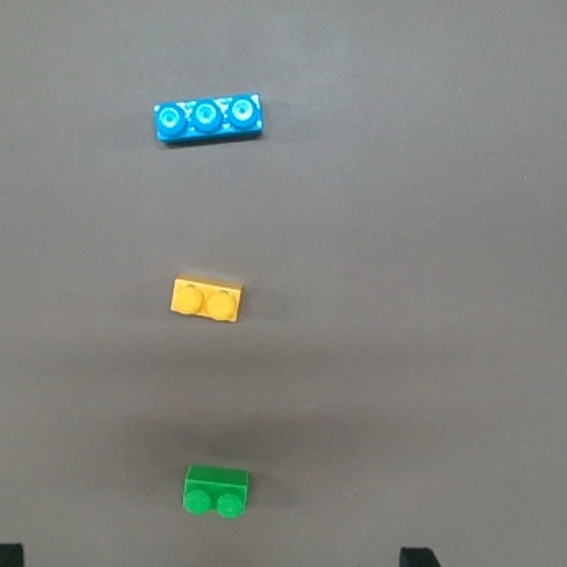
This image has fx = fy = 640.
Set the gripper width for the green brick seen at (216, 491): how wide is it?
44 millimetres.
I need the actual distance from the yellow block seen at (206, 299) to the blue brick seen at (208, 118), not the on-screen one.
163 millimetres.
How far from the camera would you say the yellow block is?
595 millimetres.
